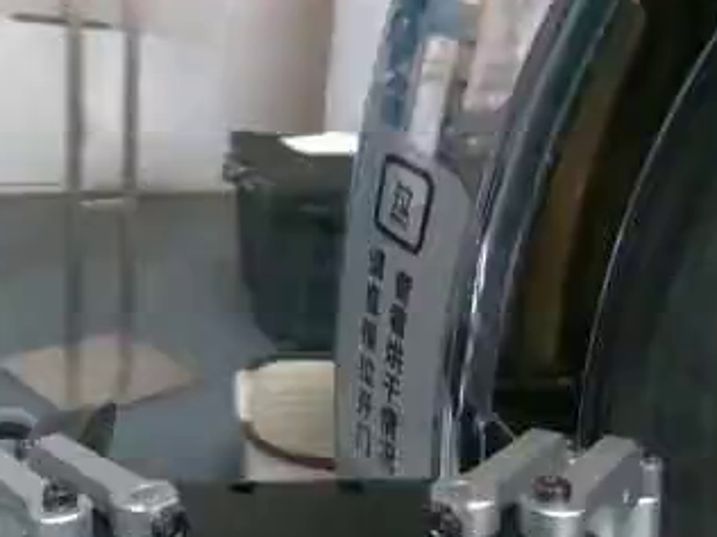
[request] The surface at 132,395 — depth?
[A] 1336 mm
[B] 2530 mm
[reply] A
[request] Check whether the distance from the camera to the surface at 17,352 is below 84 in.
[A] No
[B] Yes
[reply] B
